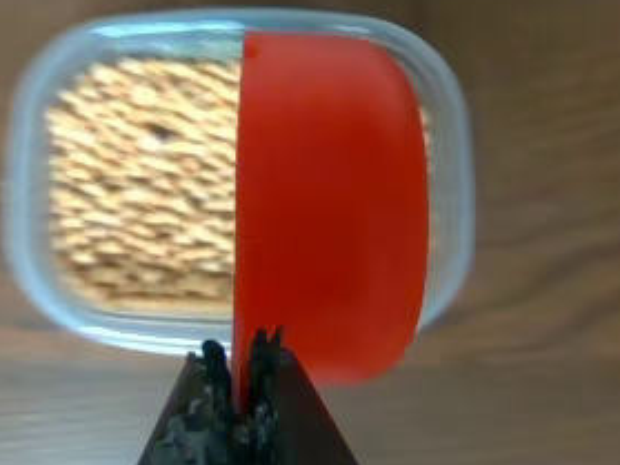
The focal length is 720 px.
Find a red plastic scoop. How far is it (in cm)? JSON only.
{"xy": [332, 181], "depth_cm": 10.6}
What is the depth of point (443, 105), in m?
0.256
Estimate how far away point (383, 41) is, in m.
0.257
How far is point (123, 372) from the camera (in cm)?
31.4
